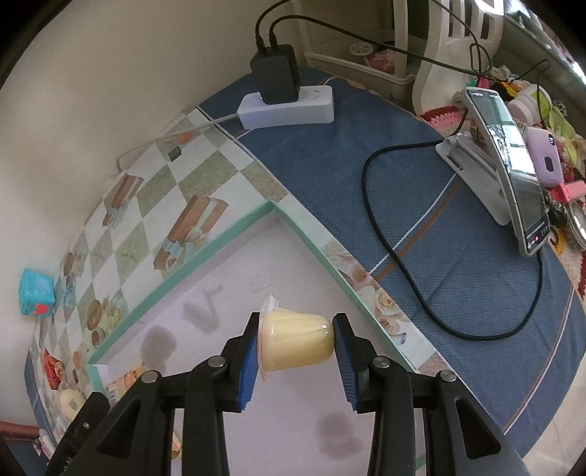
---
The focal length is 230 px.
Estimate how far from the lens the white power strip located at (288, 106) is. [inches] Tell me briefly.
Close to 9.2 in.

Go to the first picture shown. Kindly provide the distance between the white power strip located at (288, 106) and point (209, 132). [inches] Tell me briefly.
Straight line: 4.9 in.

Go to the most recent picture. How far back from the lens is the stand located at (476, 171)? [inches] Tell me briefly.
I'd say 6.9 in.

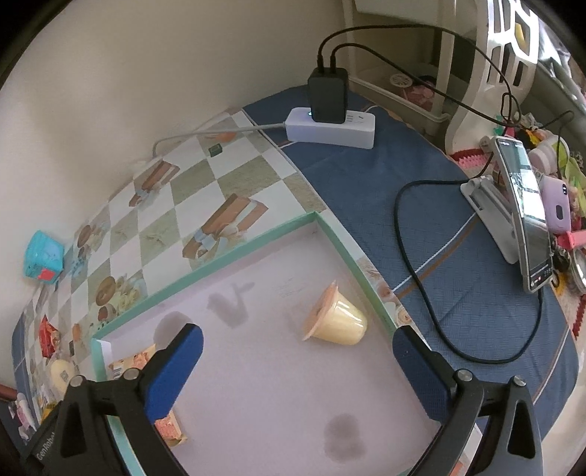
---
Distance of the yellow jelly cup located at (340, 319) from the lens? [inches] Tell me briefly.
It's roughly 5.6 in from the lens.

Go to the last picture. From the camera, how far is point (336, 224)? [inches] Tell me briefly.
It's roughly 8.6 in from the lens.

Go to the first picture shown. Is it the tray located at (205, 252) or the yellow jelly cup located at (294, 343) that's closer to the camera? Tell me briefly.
The yellow jelly cup is in front.

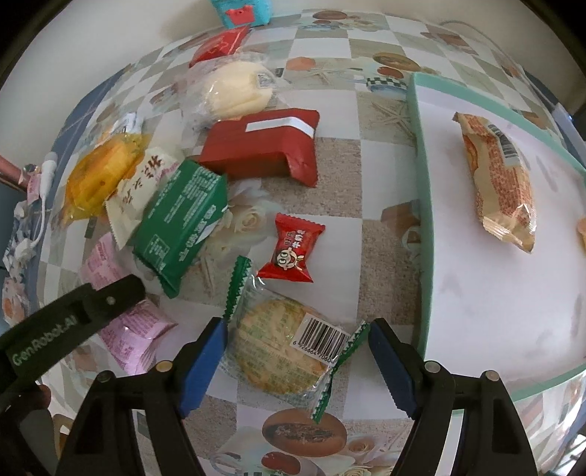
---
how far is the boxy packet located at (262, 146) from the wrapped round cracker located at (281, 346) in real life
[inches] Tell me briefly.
About 4.5 in, straight-line.

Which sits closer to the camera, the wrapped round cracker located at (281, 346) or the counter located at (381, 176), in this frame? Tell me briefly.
The wrapped round cracker is the nearer one.

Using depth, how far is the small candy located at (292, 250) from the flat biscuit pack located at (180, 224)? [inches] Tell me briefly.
Around 2.6 in.

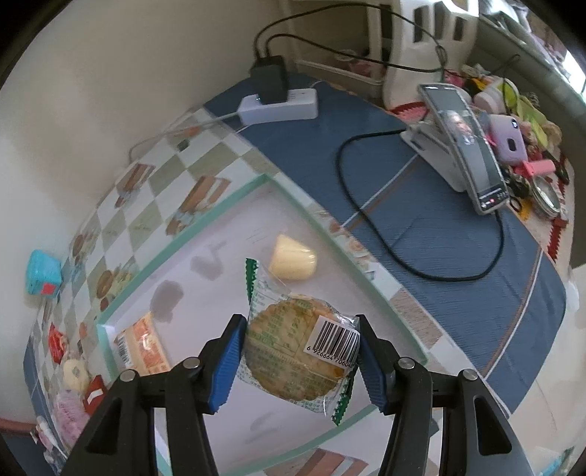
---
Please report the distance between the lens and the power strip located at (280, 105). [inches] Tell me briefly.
It's 11.4 in away.

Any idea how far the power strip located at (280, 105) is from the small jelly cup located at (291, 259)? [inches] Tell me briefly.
Roughly 9.3 in in a straight line.

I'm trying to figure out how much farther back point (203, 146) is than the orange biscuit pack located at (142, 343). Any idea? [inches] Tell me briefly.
Point (203, 146) is farther by 5.7 in.

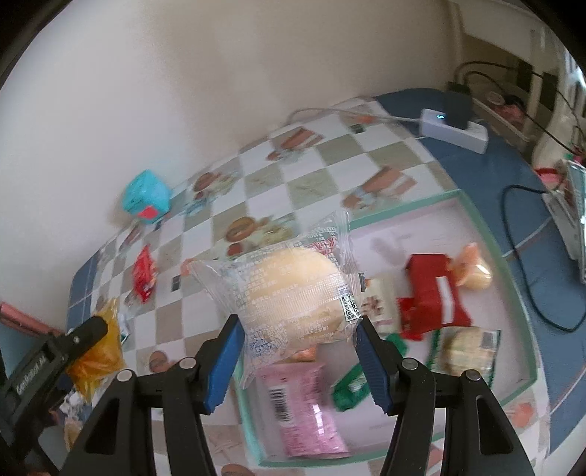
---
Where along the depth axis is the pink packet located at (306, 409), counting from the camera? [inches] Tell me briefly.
About 5.9 in from the camera.

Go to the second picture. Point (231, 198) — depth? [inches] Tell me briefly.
That's 10.1 in.

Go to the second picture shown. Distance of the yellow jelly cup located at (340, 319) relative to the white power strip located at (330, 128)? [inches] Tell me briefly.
Around 8.9 in.

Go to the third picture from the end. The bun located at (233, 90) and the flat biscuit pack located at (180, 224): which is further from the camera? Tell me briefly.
It would be the bun.

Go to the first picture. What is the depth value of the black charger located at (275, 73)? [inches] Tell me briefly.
That's 7.7 in.

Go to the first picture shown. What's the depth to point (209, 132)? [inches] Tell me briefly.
About 11.3 in from the camera.

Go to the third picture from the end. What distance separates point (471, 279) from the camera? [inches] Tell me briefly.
4.4 in.

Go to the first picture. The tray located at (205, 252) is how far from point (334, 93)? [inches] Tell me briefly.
Somewhere around 10.6 in.

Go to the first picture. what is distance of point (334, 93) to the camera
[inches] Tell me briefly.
Its depth is about 10.7 in.

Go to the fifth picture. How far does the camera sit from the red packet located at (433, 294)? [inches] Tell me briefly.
The camera is 6.5 in from the red packet located at (433, 294).

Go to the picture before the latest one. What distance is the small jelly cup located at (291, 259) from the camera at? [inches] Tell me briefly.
It's about 7.2 in away.

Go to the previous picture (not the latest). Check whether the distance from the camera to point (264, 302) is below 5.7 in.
Yes

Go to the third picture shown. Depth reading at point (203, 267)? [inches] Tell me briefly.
Roughly 5.5 in.

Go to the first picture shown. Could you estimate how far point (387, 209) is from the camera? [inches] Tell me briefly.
I'd say 7.4 in.

